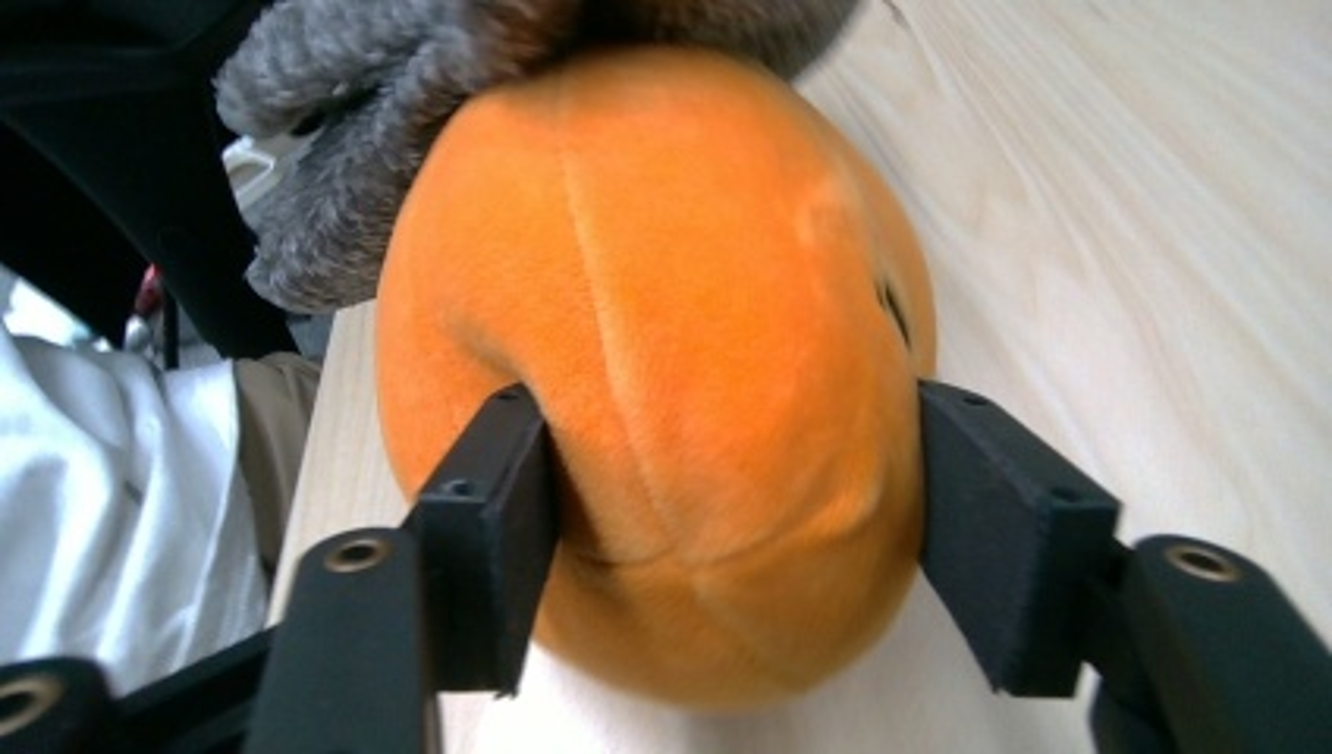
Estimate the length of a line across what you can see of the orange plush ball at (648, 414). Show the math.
True size ≈ 9.1 cm
Opposite edges: (624, 690), (680, 51)
Apparent size = √((680 − 624)² + (690 − 51)²) = 641 px
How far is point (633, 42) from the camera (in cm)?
10.5
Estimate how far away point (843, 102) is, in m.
0.296
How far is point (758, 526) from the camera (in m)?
0.080
